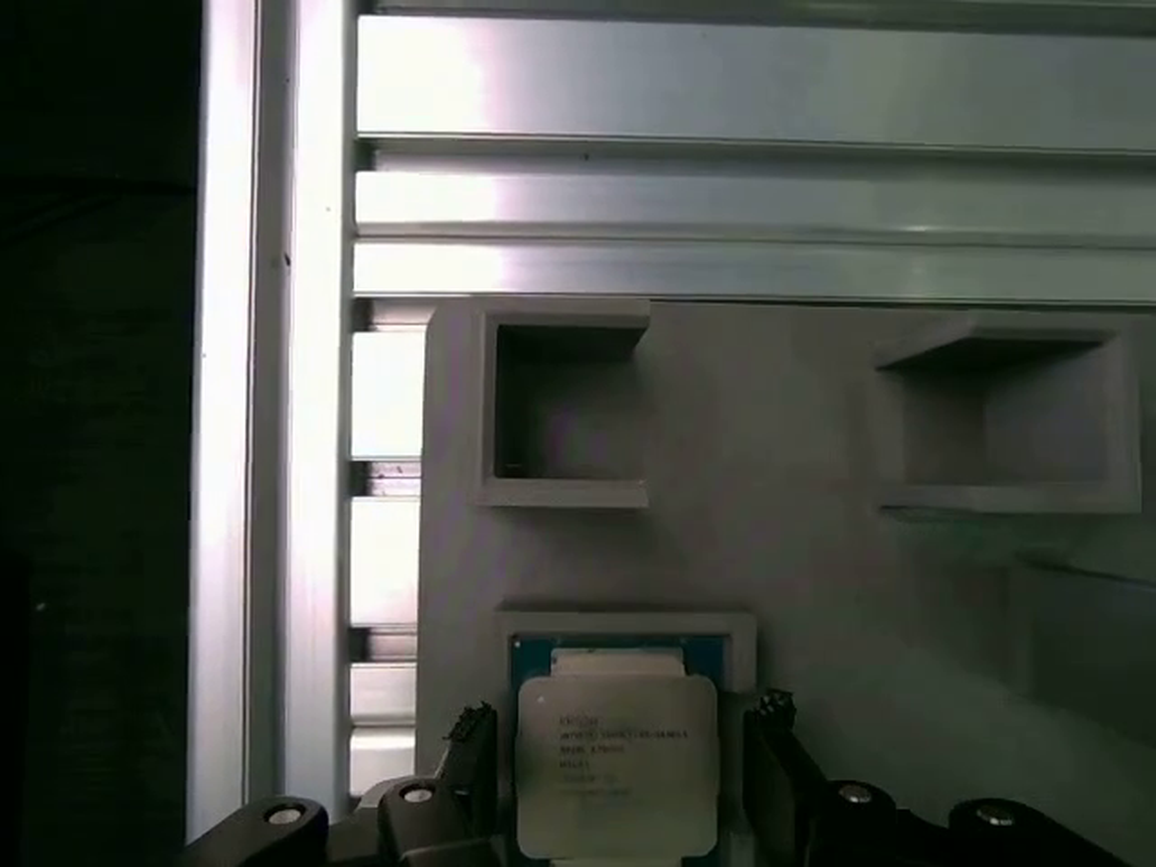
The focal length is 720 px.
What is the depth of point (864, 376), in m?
0.173
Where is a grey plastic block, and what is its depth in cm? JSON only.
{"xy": [1008, 416], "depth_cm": 16.3}
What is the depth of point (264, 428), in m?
0.174
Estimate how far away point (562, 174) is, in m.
0.180
